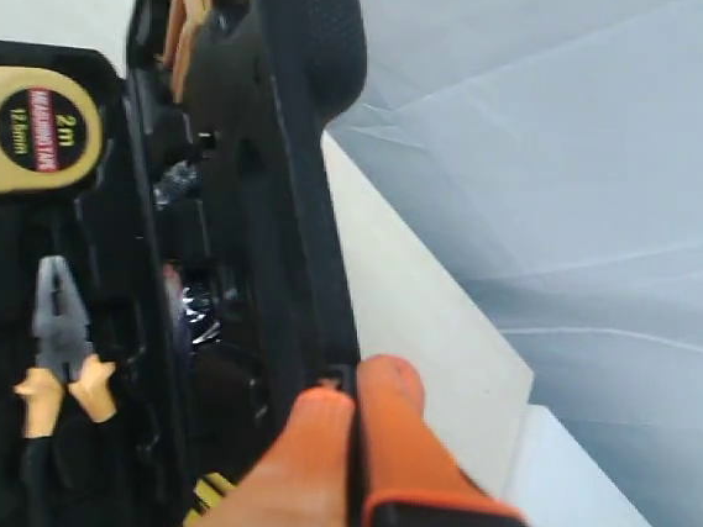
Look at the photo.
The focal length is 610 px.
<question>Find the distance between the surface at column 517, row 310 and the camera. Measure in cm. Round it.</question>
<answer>64 centimeters</answer>
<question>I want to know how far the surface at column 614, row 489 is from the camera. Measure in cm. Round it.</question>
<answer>75 centimeters</answer>
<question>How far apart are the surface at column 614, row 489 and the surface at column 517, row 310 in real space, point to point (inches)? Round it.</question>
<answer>11 inches</answer>
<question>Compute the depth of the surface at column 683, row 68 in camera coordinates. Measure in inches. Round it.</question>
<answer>15 inches</answer>
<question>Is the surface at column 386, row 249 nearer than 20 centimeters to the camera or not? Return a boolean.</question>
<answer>false</answer>
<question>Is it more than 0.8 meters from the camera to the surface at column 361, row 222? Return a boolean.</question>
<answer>false</answer>
